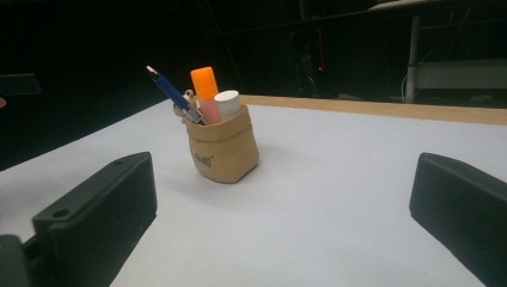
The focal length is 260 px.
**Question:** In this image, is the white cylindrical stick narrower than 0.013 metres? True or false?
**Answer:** false

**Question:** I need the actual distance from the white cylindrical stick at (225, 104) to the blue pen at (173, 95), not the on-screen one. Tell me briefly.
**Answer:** 0.054 metres or so.

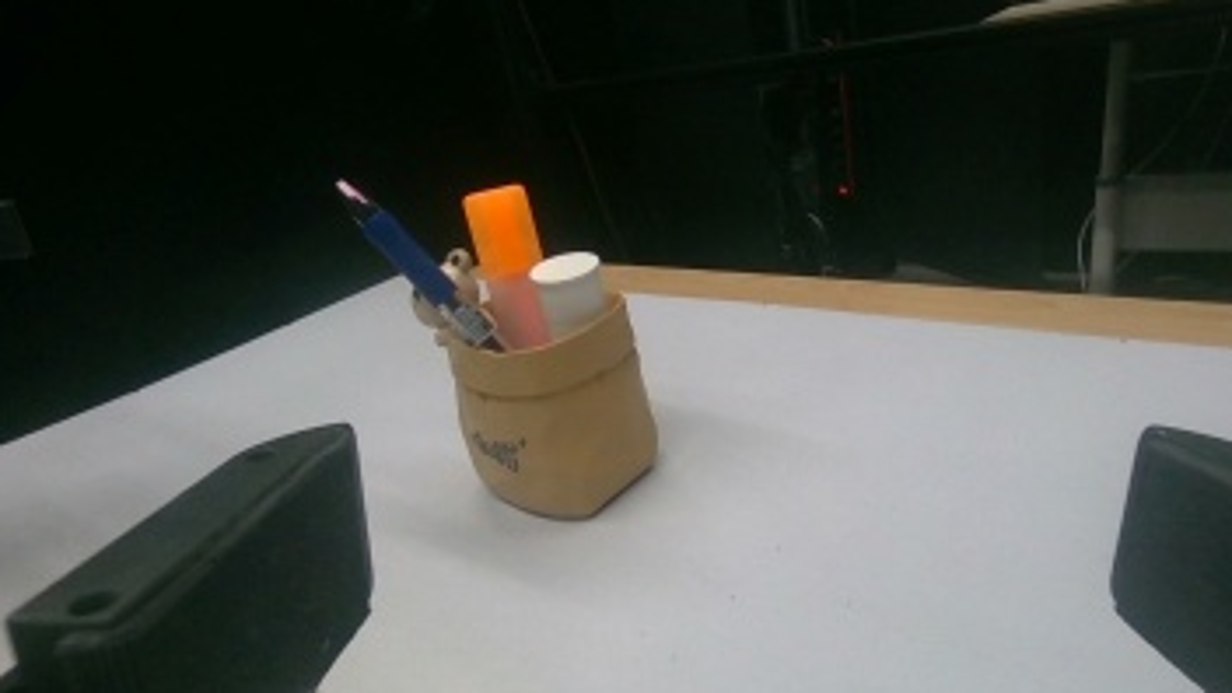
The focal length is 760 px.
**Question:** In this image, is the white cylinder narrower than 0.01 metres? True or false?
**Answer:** false

